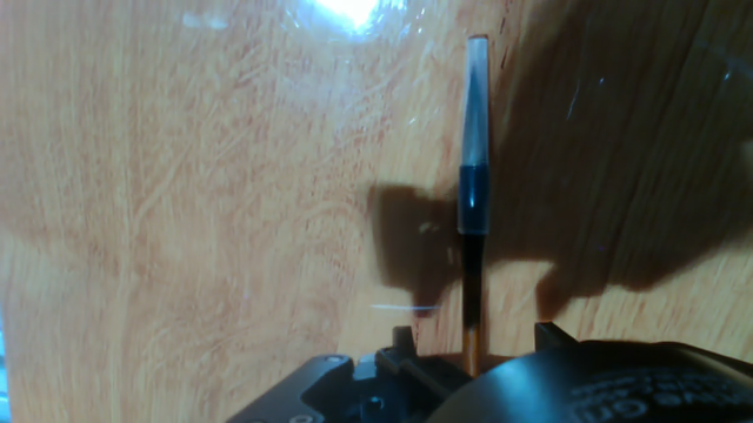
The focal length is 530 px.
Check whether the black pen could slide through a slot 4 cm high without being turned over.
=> Yes
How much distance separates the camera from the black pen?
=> About 19.2 cm
